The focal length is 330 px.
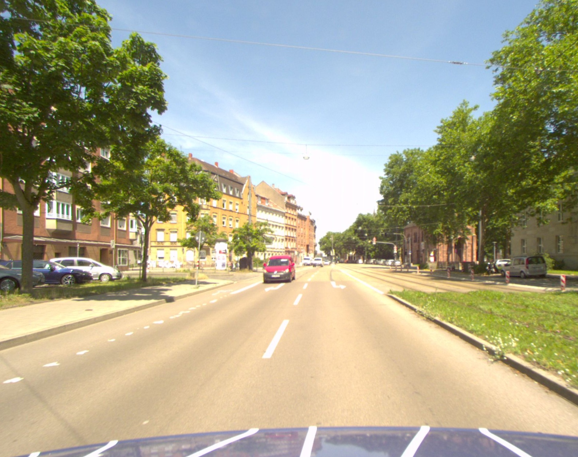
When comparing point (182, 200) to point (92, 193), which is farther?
point (182, 200)

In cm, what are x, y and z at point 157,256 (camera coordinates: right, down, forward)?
(-2377, 544, 6303)

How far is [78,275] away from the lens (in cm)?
1787

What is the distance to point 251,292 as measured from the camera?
54.5 feet

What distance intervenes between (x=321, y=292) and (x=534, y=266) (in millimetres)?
20228

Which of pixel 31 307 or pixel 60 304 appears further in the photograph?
pixel 60 304

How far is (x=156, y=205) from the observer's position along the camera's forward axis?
18241mm

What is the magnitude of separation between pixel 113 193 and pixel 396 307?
13.2 m

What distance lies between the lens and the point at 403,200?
50900 mm

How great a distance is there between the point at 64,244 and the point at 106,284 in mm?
17686

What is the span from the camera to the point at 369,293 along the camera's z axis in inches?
503

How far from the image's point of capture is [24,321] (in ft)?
28.7

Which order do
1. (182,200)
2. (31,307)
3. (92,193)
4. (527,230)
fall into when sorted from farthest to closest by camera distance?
(527,230) → (182,200) → (92,193) → (31,307)

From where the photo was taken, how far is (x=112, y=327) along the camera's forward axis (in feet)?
29.0

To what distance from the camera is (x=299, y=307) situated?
1103 centimetres

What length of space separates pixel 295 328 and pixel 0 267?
49.3ft

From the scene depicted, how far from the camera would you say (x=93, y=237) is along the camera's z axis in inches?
1519

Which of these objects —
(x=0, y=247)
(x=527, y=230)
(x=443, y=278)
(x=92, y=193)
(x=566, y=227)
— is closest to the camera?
(x=92, y=193)

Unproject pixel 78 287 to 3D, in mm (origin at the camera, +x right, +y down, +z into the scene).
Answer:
(-10449, 3023, 17319)

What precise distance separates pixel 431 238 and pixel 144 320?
5797cm

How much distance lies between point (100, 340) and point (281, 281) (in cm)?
1361

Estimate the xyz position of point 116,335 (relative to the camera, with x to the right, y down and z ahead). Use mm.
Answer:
(-3944, 2503, 7807)

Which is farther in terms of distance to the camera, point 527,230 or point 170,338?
point 527,230
